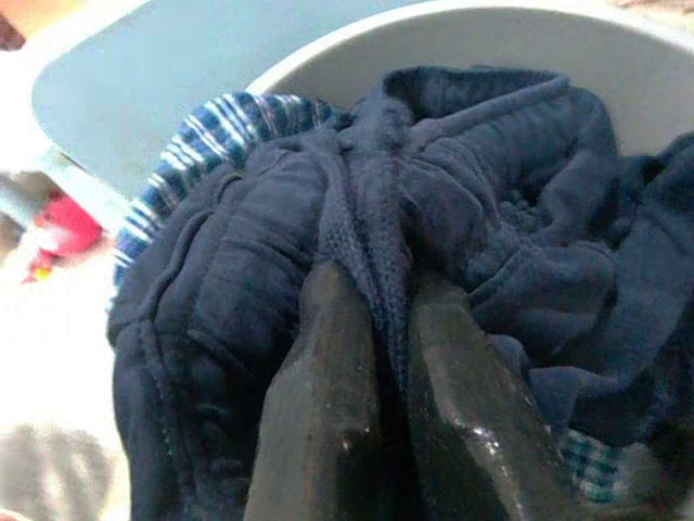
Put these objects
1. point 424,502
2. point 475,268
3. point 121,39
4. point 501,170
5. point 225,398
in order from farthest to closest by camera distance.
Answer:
point 121,39 → point 501,170 → point 475,268 → point 225,398 → point 424,502

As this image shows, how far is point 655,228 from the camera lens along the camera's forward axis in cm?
15.3

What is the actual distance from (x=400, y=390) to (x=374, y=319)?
0.012m

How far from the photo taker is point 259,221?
0.104m

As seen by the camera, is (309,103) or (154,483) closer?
(154,483)

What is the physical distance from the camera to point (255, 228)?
0.103 meters

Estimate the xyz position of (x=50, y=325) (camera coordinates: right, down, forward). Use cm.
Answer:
(-64.4, 13.7, 94.0)

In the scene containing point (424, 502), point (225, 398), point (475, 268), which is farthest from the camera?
point (475, 268)

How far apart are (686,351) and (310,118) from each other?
231 millimetres

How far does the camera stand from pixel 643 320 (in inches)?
5.17

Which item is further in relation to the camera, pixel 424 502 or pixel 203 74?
pixel 203 74

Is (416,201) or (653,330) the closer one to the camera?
(416,201)

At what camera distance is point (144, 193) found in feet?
0.734

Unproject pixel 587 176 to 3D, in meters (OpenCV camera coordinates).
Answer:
(0.094, -0.033, 0.170)

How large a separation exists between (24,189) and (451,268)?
1.156 meters

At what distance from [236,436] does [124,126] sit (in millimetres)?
278

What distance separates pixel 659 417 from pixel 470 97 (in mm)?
149

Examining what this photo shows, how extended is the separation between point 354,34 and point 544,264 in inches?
9.03

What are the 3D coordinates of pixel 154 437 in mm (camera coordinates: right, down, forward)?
(-36, 33, 81)

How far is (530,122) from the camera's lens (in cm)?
17.7

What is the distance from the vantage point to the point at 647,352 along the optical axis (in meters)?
0.129

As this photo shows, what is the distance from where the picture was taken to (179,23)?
27.3cm

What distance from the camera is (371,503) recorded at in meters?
0.061
